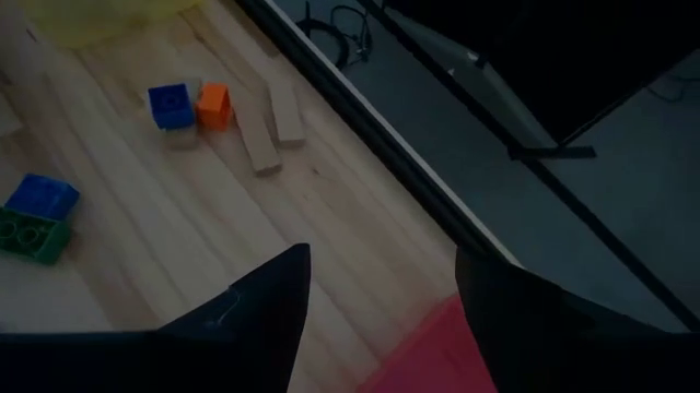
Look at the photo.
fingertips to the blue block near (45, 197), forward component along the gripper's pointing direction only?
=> ~16.6cm
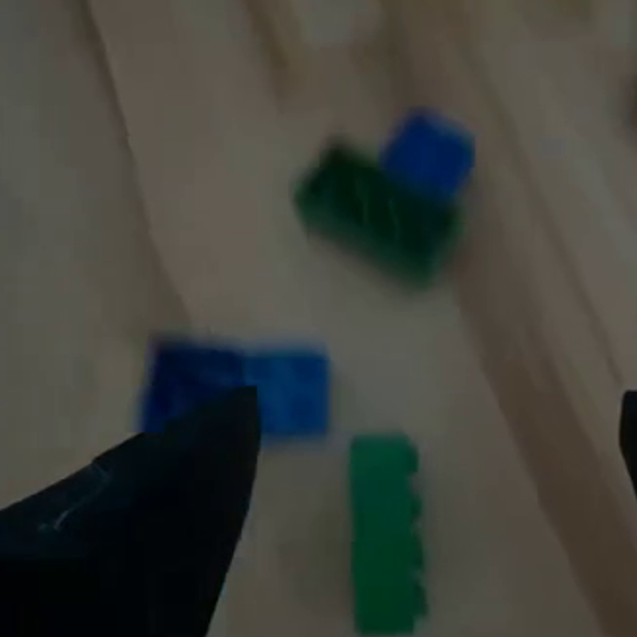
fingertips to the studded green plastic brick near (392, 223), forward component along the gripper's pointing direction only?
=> ~15.4cm
